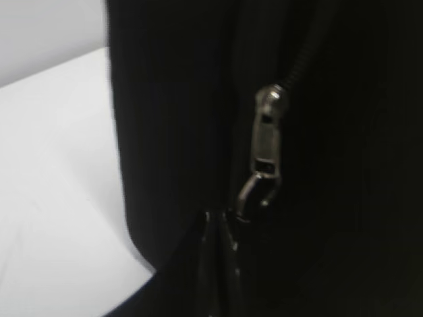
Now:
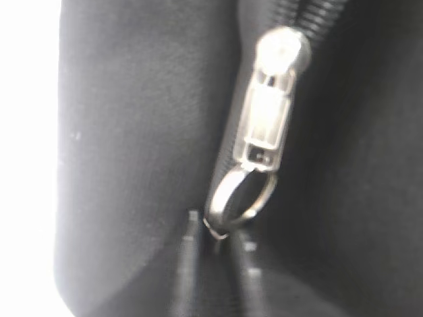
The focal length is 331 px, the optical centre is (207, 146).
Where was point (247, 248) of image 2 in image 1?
moved
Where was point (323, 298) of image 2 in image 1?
on the gripper
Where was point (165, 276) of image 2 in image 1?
on the gripper
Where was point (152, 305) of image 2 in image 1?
on the gripper
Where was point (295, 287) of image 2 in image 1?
on the gripper
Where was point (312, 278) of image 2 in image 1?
on the gripper
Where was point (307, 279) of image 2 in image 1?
on the gripper
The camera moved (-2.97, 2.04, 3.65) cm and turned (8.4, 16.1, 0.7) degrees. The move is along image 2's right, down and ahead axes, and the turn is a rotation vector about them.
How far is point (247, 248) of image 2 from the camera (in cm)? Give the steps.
In image 1: it moved, so can't triangulate
Depth by eye: about 9.3 cm
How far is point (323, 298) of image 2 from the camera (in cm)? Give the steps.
In image 1: it moves with the camera, so can't triangulate
Depth by eye: about 7.0 cm
